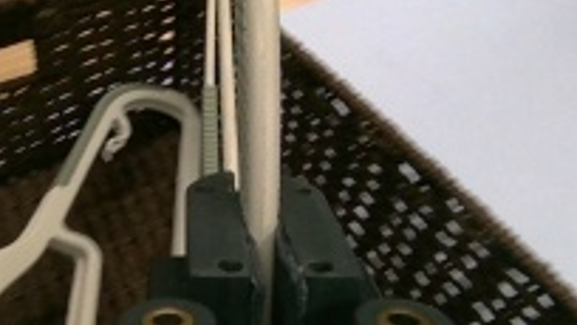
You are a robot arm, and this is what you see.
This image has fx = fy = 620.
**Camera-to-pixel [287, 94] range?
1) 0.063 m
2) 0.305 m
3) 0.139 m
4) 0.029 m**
2

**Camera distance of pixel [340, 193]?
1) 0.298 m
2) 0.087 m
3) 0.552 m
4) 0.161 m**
1

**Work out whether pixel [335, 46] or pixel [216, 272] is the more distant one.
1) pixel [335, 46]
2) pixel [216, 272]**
1

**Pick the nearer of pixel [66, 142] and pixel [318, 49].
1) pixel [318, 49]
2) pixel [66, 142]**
2

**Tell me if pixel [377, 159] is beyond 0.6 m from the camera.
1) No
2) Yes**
1

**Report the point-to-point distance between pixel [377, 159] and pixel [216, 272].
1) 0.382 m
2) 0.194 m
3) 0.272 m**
2

